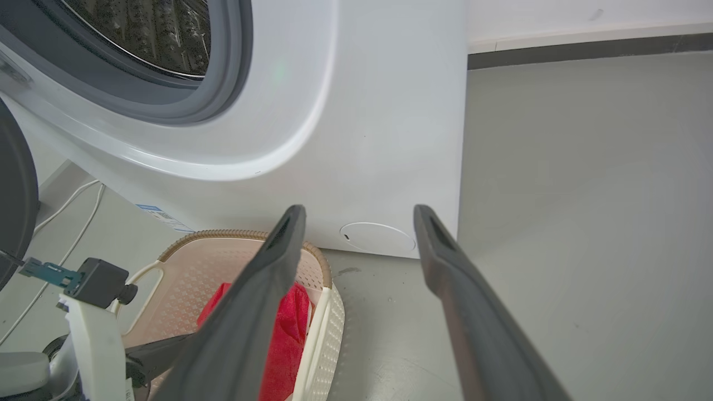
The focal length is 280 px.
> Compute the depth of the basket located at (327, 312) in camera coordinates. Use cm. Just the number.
31.9
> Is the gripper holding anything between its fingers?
No, the gripper's fingers are open with nothing between them.
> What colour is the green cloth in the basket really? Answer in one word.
Red
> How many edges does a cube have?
A cube has twelve edges.
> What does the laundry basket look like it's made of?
It seems to be made of plastic.
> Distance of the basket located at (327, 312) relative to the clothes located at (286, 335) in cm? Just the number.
16.3
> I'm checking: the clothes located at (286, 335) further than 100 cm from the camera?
No.
